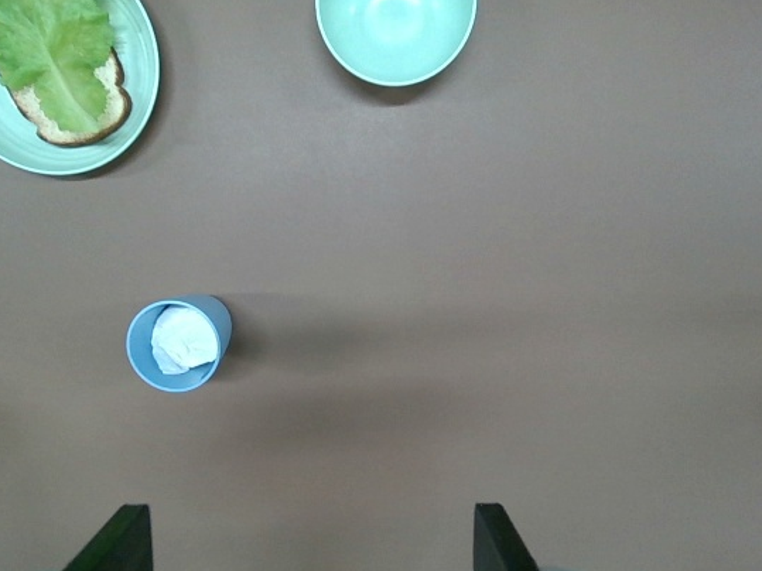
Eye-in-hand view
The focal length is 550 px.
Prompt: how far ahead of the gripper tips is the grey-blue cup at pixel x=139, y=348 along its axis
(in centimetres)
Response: 31.0 centimetres.

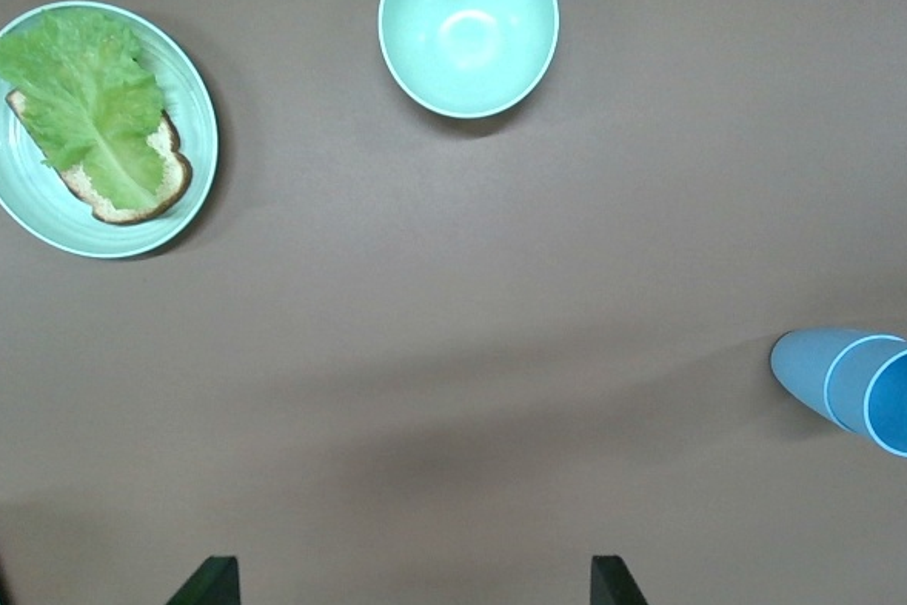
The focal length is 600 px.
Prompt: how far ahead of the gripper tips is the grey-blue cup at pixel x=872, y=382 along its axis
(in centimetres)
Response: 24.1 centimetres.

